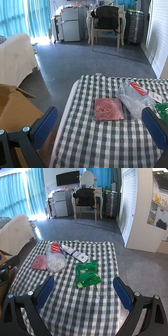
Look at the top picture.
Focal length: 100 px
Input: Could you estimate how far the pink rose-patterned packet seen at (108, 109) is from the camera, in mm? Leave out the unit.
Output: 246
Input: What depth does the camera see the checked tablecloth seen at (103, 139) at, in mm? Leave out the unit.
Output: 191
Input: Can you estimate how wide the pink rose-patterned packet seen at (108, 109) actually is, in mm? Leave out the unit.
Output: 70
Input: Which one is closer to the lens, the chair seen at (105, 29) or the red label seen at (138, 88), in this image?
Output: red label
Input: The red label seen at (138, 88) to the chair seen at (105, 29), how far, in mm? Leave out the unit.
Output: 1464
